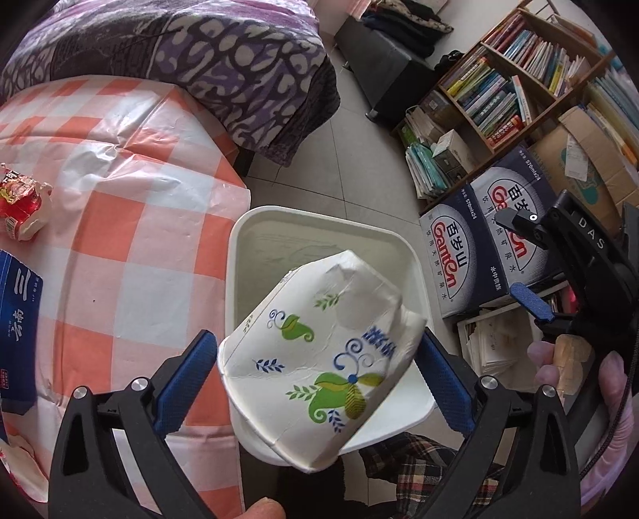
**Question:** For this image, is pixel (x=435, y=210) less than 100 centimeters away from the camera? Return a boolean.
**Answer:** True

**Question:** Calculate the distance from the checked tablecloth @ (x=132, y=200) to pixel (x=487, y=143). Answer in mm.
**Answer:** Roughly 853 millimeters.

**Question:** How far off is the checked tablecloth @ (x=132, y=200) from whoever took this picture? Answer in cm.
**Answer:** Roughly 17.6 centimeters.

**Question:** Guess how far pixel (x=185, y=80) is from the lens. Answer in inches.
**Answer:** Roughly 8.9 inches.

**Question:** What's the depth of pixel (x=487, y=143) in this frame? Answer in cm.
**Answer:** Roughly 55.0 centimeters.

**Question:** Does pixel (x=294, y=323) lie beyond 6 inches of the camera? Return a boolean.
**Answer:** False

